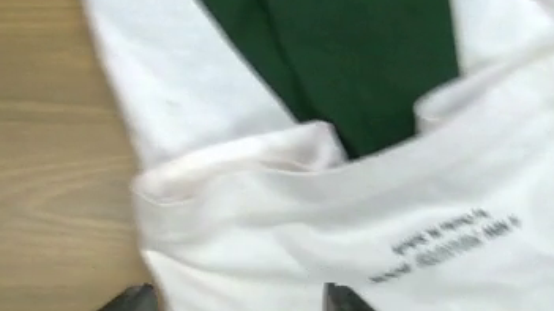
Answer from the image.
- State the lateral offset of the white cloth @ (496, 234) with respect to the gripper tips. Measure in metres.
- right 0.123 meters
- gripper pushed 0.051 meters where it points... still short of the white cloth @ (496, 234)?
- yep
